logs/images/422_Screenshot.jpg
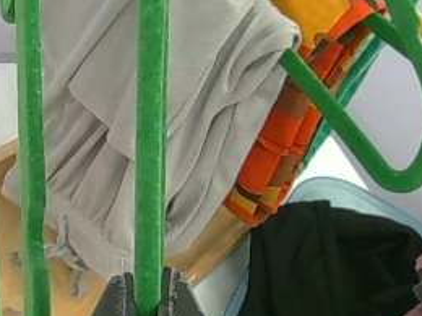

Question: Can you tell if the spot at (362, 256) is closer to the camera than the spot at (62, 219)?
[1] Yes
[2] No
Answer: 2

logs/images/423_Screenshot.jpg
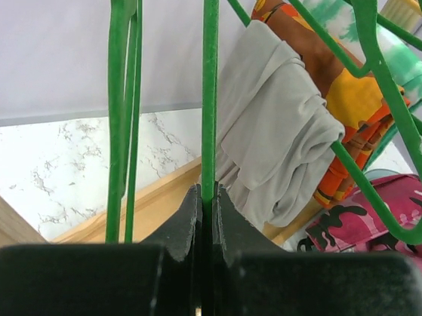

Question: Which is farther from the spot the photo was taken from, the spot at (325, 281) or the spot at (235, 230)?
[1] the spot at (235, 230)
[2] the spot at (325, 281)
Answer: 1

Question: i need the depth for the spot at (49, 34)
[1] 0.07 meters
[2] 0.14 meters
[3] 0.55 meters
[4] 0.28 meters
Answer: 3

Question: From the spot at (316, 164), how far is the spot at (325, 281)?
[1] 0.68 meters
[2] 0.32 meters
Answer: 2

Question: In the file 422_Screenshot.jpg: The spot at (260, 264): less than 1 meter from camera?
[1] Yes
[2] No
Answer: 1

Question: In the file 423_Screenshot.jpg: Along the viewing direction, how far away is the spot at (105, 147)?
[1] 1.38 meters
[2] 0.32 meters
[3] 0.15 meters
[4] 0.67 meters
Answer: 4

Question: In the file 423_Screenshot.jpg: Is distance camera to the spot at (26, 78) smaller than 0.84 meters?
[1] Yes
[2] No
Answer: 1

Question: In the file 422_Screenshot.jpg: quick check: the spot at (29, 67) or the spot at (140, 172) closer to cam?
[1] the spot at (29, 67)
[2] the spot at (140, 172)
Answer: 2

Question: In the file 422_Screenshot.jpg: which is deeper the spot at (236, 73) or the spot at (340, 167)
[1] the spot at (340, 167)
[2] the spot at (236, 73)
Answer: 1

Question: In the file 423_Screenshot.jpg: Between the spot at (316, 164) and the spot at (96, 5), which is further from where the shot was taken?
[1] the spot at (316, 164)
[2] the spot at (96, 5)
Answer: 2

